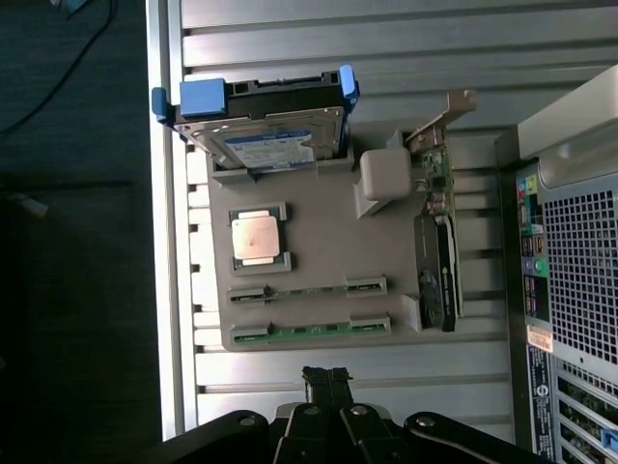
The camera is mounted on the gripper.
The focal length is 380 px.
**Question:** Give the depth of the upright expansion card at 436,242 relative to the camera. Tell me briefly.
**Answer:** The upright expansion card at 436,242 sits 11.3 inches from the camera.

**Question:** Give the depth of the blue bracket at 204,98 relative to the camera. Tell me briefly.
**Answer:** The blue bracket at 204,98 sits 8.6 inches from the camera.

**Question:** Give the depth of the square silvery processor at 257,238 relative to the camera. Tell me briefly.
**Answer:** The square silvery processor at 257,238 sits 13.9 inches from the camera.

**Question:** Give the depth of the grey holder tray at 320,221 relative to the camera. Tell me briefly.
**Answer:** The grey holder tray at 320,221 sits 14.4 inches from the camera.

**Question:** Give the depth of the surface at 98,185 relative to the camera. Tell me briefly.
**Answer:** The surface at 98,185 sits 50.4 inches from the camera.

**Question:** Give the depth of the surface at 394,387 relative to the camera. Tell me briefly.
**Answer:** The surface at 394,387 sits 14.3 inches from the camera.

